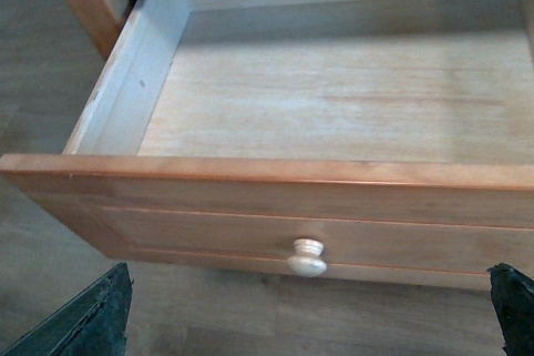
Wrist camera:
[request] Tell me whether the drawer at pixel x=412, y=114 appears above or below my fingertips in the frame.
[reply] Above.
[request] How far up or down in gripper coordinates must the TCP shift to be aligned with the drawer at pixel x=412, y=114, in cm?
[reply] 6.9 cm down.
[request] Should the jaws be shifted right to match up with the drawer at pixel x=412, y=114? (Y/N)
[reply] Y.
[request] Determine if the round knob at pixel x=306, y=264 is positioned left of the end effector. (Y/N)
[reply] N.
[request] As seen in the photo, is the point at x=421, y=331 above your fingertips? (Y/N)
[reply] N.
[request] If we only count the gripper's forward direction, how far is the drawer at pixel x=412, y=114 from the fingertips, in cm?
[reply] 26.7 cm.
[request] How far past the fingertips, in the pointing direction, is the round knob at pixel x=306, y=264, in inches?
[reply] 5.3 in.
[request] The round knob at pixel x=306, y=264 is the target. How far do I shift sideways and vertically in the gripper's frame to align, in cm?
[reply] 1.6 cm to the right, 11.6 cm down.
